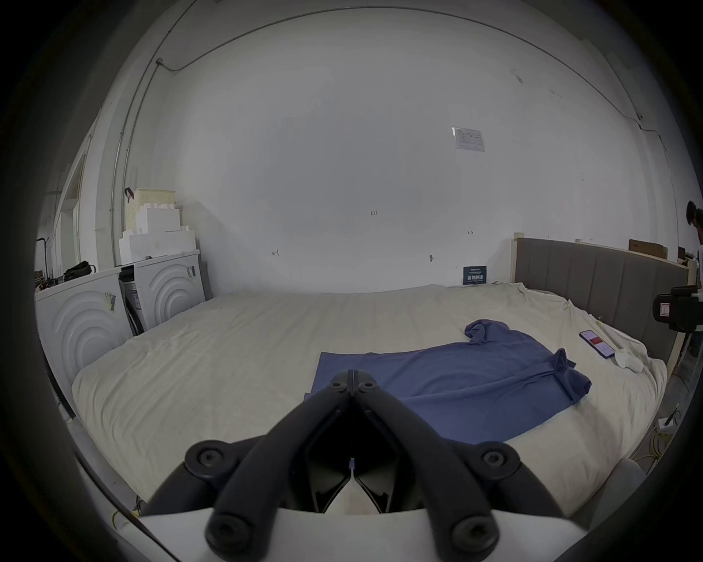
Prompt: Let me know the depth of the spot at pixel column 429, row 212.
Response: 1.145 meters

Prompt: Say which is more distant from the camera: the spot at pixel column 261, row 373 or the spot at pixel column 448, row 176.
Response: the spot at pixel column 448, row 176

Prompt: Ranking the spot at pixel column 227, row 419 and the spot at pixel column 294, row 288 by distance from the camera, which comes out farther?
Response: the spot at pixel column 294, row 288

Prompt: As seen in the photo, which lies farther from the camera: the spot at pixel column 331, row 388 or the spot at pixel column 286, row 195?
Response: the spot at pixel column 286, row 195

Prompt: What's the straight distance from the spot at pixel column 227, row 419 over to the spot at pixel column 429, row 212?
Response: 1.298 meters

